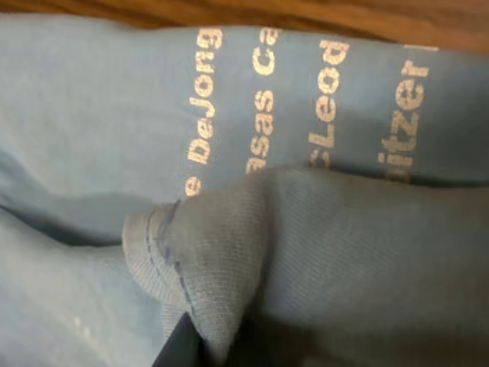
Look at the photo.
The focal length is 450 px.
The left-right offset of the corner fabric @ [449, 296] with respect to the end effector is 4.9 cm right.
